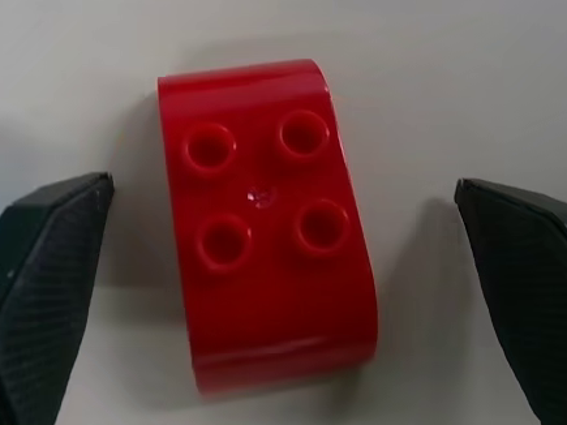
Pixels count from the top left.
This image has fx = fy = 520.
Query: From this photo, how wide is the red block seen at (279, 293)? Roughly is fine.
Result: roughly 3 cm
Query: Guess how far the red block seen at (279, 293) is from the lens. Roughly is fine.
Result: Close to 9 cm.
